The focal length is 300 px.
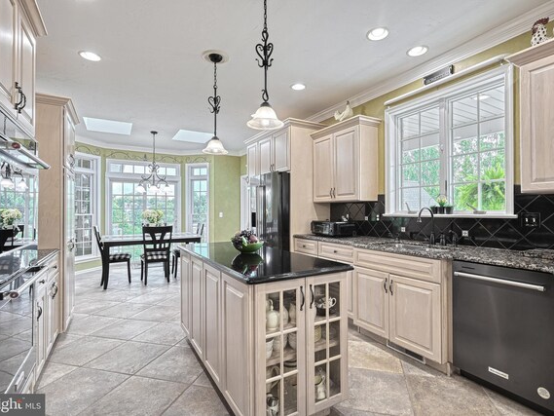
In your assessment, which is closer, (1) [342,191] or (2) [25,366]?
(2) [25,366]

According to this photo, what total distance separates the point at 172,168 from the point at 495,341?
285 inches

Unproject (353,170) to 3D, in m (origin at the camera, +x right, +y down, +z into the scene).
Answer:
(0.95, -0.45, 3.70)

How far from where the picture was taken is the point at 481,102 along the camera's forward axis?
9.08 feet

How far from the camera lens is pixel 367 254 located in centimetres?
294

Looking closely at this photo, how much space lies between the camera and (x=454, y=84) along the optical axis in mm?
2915

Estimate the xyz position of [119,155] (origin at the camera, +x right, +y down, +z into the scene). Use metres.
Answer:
(-3.56, -1.19, 7.05)

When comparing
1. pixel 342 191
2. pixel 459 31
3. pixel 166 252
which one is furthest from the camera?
pixel 166 252

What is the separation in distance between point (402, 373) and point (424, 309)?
0.53m

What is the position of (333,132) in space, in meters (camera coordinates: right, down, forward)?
(0.75, -1.01, 4.01)

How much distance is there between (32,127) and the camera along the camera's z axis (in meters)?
2.09

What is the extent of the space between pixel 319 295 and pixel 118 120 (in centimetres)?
492

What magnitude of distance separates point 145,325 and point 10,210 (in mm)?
2207

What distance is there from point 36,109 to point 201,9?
1800 mm

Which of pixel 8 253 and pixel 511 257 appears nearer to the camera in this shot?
pixel 8 253

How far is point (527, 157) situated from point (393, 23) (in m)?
1.46

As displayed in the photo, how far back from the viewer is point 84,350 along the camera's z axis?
9.29 ft

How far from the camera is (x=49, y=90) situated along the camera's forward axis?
4.01 metres

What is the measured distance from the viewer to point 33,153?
76.1 inches

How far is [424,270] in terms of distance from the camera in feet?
7.82

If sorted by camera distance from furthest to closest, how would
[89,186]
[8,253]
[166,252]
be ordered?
[89,186] → [166,252] → [8,253]

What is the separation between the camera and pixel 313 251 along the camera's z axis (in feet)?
12.6

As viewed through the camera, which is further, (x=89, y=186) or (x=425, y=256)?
(x=89, y=186)
